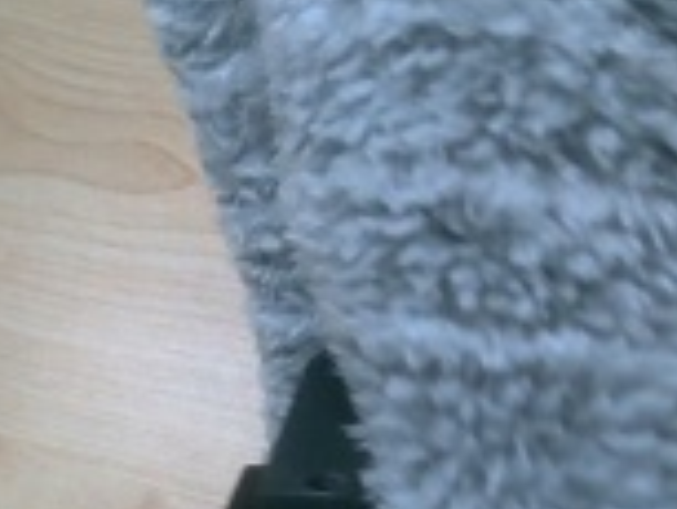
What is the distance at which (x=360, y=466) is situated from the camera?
7.6 cm

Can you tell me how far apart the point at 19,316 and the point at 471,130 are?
0.430 ft

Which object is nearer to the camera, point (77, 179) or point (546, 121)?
point (546, 121)

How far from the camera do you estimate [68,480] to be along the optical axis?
161 mm

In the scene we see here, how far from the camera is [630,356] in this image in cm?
6.6

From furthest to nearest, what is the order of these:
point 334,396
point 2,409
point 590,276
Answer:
1. point 2,409
2. point 334,396
3. point 590,276

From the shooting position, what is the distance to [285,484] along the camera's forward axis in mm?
76

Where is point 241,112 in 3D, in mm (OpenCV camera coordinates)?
(-9, -13, 95)

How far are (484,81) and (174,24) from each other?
1.49 inches

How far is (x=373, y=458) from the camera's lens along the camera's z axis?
0.245ft

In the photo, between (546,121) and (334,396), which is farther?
(334,396)

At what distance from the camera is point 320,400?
0.09m

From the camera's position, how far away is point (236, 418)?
15.7 cm

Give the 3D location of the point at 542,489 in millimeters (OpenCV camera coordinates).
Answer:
(15, 17, 66)

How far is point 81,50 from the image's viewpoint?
0.681ft

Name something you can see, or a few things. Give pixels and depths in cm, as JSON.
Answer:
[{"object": "cloth", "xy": [515, 232], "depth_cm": 6.8}]

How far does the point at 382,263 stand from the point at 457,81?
14 mm

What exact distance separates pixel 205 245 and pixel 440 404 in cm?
11.0
